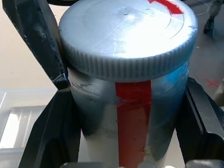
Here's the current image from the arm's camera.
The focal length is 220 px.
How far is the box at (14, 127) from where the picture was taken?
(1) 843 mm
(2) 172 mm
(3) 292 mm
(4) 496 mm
3

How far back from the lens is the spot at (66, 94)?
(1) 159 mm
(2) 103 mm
2

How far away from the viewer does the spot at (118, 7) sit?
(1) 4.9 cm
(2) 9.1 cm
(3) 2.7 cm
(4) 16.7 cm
2

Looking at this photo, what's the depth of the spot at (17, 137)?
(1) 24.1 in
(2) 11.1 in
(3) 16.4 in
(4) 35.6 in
2

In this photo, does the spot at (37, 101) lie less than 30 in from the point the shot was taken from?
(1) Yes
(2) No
1

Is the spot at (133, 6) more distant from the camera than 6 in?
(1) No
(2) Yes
1

